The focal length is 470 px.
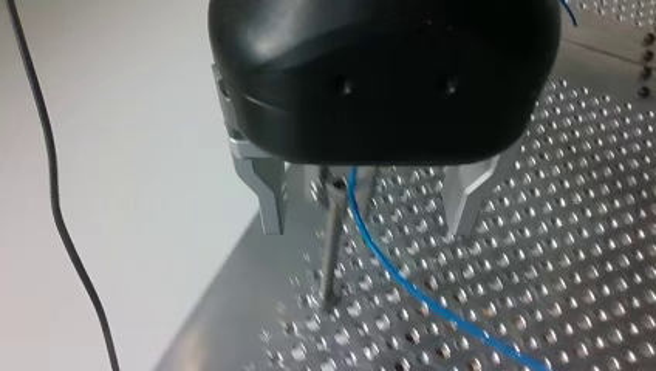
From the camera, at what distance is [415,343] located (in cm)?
29.6

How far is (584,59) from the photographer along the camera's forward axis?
0.466 metres

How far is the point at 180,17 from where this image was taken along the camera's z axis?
46.1 centimetres

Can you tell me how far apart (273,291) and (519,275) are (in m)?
0.170

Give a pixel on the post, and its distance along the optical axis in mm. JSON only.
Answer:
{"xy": [330, 248], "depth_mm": 251}

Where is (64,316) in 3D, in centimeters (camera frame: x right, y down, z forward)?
(-16.6, 7.2, 29.2)

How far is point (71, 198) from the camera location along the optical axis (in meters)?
0.339

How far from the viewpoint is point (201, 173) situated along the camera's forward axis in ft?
1.176

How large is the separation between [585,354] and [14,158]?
425mm

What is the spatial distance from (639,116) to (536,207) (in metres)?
0.162

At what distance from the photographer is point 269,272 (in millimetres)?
316

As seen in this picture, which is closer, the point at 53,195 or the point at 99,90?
the point at 53,195

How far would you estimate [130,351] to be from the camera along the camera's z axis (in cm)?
28.3

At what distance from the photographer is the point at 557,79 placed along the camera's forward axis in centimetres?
44.6

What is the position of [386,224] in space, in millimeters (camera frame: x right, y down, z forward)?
(39, 18, 343)

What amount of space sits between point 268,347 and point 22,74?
12.68 inches

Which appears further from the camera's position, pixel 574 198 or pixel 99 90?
pixel 99 90
